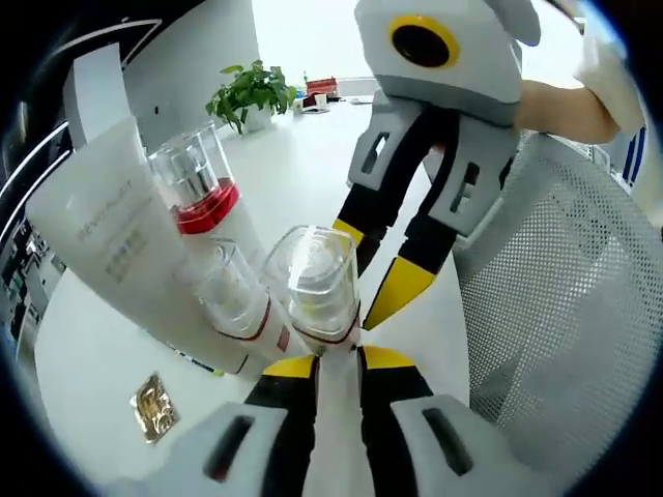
Q: Tell me the distance between the camera and the spot at (412, 231). Report lengths in m.
A: About 0.097 meters
Q: Tell me the distance between the camera and the spot at (270, 337). Report lengths in m.
A: About 0.106 meters
Q: Tell me the distance between the camera and the spot at (289, 161). Report lengths in m.
A: About 0.459 meters
Q: Tell me the distance between the camera and the spot at (380, 185). Report lengths in m.
A: About 0.107 meters
Q: Tell me the distance between the camera and the spot at (173, 192). Report lengths in m.
A: About 0.084 meters
Q: Tell me the distance between the camera and the spot at (418, 99). Report lengths in m.
A: About 0.091 meters
Q: In this picture, how far from the camera is the spot at (223, 265), in m?
A: About 0.077 meters
Q: The spot at (418, 99) to the spot at (270, 337), how far, in m?
A: About 0.149 meters
